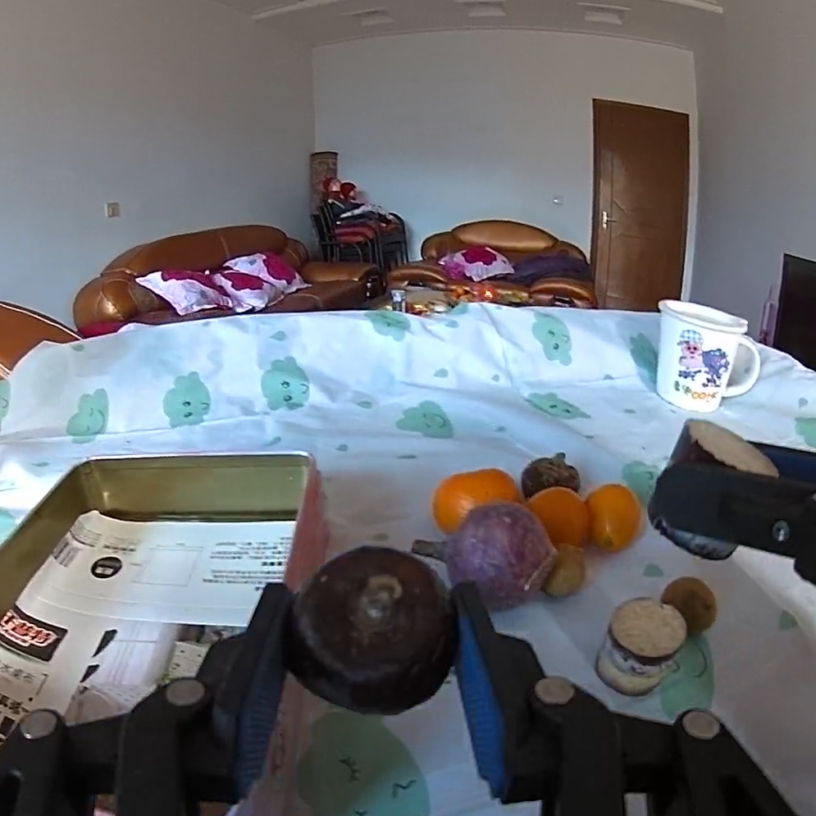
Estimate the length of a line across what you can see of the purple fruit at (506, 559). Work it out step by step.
Actual size: about 4.3 cm
Opposite edges: (462, 523), (540, 587)
Size in the image = sqrt((540 - 462)^2 + (587 - 523)^2) = 101 px
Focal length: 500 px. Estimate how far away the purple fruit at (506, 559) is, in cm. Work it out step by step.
Depth = focal length * actual size / size in the image = 500 * 4.3 / 101 = 21.3 cm
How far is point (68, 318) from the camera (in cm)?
231.0
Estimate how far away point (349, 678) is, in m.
0.10
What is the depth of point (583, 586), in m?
0.23
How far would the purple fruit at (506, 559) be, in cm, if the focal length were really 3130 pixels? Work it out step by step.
Depth = focal length * actual size / size in the image = 3130 * 4.3 / 101 = 133.3 cm
